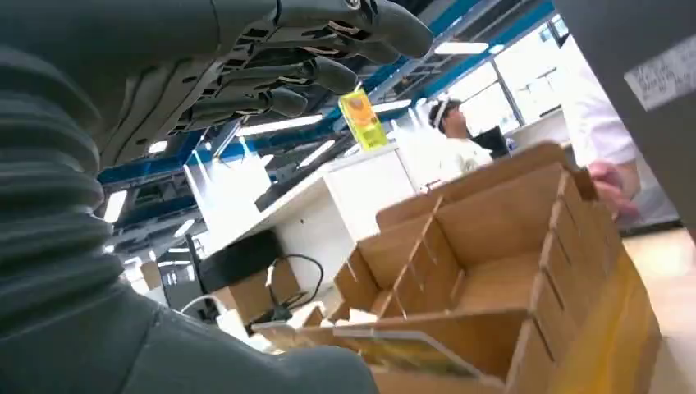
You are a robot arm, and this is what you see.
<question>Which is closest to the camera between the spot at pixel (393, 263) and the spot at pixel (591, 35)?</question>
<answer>The spot at pixel (591, 35) is the nearer one.</answer>
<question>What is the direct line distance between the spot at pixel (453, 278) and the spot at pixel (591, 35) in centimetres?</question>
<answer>19.5 cm or so.</answer>
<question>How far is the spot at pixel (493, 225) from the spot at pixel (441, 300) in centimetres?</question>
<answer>Around 6.9 cm, point to point.</answer>
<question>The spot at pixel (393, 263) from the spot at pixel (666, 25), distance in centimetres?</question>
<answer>Somewhere around 25.3 cm.</answer>
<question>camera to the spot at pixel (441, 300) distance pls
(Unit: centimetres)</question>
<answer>Around 26.6 cm.</answer>
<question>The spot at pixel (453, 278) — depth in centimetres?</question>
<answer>28.1 cm, roughly.</answer>
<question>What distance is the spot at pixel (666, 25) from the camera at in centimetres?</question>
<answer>Estimated at 20.7 cm.</answer>
